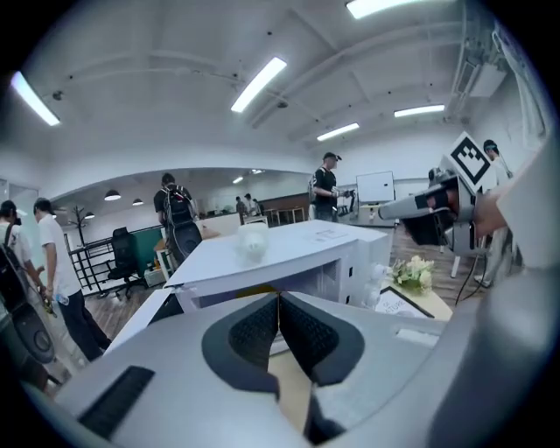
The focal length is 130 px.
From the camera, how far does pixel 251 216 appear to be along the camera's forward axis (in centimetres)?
455.0

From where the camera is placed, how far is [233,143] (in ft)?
10.206

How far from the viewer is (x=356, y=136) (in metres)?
4.028

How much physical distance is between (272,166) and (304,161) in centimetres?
173.9

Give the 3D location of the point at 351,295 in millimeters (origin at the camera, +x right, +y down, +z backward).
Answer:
(176, 169, -274)

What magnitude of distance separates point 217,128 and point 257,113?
1.148 metres

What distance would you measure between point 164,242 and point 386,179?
20.359ft

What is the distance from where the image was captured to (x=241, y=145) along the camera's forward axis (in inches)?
129.27

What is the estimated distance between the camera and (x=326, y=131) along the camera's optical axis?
3.918 metres

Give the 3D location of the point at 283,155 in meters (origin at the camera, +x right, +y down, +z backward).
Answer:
(0.193, -2.466, -4.314)

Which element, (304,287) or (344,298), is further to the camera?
(304,287)

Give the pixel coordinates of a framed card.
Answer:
[408, 302]

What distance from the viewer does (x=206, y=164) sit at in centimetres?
273.3

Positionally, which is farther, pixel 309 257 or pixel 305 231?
pixel 305 231

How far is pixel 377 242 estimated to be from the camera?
23.3 cm

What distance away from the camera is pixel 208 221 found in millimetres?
2897

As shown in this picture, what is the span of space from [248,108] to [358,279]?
4.199 meters

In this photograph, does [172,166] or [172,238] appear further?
[172,166]
